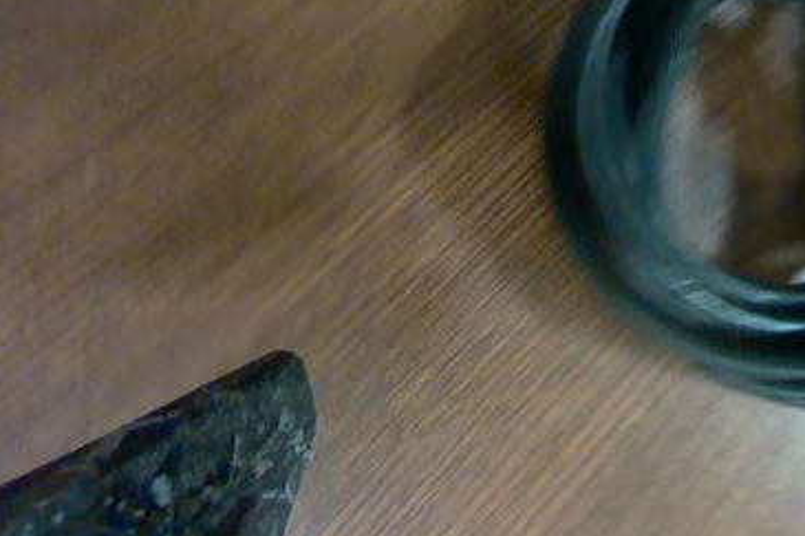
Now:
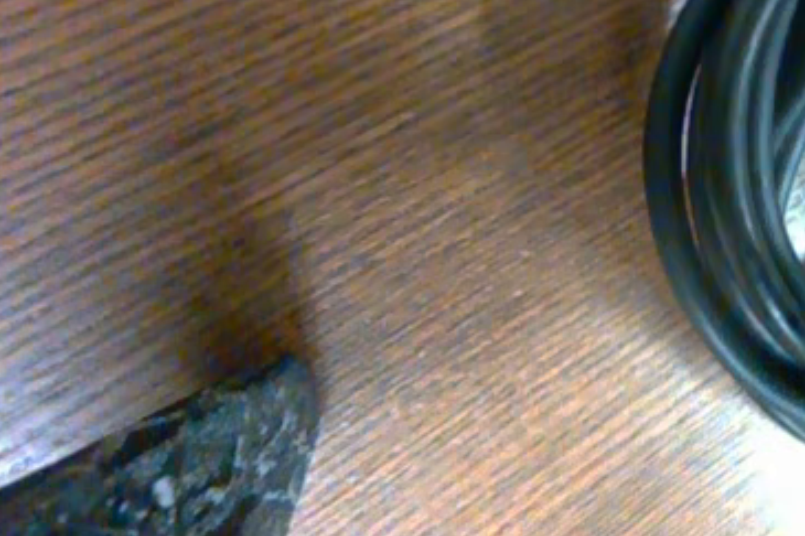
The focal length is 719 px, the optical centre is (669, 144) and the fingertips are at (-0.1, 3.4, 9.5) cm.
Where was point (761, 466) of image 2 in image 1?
[735, 428]
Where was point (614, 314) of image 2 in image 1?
[569, 330]
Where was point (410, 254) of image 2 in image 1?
[395, 319]
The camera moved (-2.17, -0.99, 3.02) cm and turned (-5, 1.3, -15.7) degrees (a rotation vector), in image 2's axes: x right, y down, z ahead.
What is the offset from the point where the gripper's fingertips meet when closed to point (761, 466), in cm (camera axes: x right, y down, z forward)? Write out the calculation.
In image 1: (735, 428)
Lens distortion: small
With the camera's turn undone = (735, 428) rotated by (5, -1.3, 15.7) degrees = (649, 363)
Shift in x = 649 - 761 = -112 px
Pixels from centre = 649 - 669 = -20 px
Depth = (focal length × move right - pixels from centre × move ahead) / shift = (719 × (-2.17) - (-20) × 3.02) / (-112) = (-1560.23 - (-60.4)) / (-112) = -1499.83 / (-112) = 13.4 cm
Right of the camera = (x - centre x) × depth / focal length = (761 - 669) × 13.4 / 719 = 1.7 cm
Down from the camera = (y - centre y) × depth / focal length = (466 - 144) × 13.4 / 719 = 6.0 cm
Offset = (right, down, depth) - fingertips = (1.7, 6.0, 13.4) - (-0.1, 3.4, 9.5) = (1.8, 2.6, 3.9) cm
Between the fingers? no
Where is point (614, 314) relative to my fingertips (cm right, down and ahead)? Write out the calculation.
In image 1: (569, 330)
Lens distortion: small
With the camera's turn undone = (569, 330) rotated by (5, -1.3, 15.7) degrees = (517, 230)
Shift in x = 517 - 614 = -97 px
Pixels from centre = 517 - 669 = -152 px
Depth = (focal length × move right - pixels from centre × move ahead) / shift = (719 × (-2.17) - (-152) × 3.02) / (-97) = (-1560.23 - (-459.04)) / (-97) = -1101.19 / (-97) = 11.4 cm
Right of the camera = (x - centre x) × depth / focal length = (614 - 669) × 11.4 / 719 = -0.9 cm
Down from the camera = (y - centre y) × depth / focal length = (314 - 144) × 11.4 / 719 = 2.7 cm
Offset = (right, down, depth) - fingertips = (-0.9, 2.7, 11.4) - (-0.1, 3.4, 9.5) = (-0.8, -0.7, 1.9) cm
Between the fingers? no
